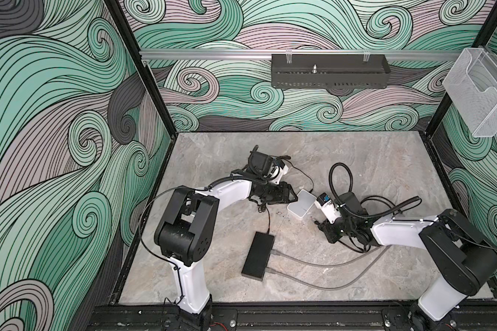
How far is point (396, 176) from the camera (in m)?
1.099
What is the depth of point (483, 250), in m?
0.480
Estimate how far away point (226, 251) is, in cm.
88.8
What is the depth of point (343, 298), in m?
0.800
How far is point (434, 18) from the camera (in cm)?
90.6
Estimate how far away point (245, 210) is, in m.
0.991
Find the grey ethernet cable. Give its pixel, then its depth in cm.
(276, 252), 87.3 cm
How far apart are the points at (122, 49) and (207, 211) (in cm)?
74.7
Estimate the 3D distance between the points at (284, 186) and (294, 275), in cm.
27.9
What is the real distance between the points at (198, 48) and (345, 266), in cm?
90.8
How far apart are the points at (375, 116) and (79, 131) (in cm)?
109.0
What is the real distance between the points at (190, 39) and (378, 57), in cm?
67.5
